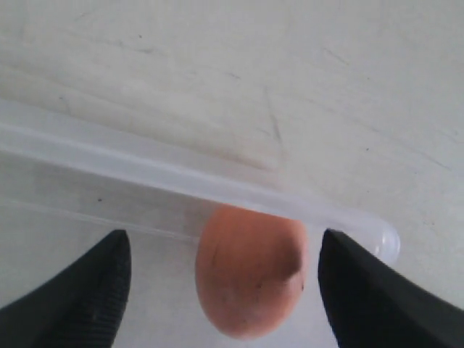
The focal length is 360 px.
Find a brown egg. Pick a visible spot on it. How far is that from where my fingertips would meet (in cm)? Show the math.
Where the fingertips would meet: at (229, 252), depth ~ 12.0 cm
Brown egg: at (250, 267), depth ~ 12.2 cm
Ahead = object depth - fingertip depth = 12.2 - 12.0 = 0.2 cm
Right of the fingertips ~ 0.7 cm
Down from the fingertips ~ 0.6 cm
Distance = sqrt(ahead**2 + right**2 + down**2) = sqrt(0.2**2 + 0.7**2 + 0.6**2) = 0.9 cm
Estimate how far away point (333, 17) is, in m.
0.153
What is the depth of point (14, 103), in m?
0.138
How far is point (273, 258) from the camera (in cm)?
12.3
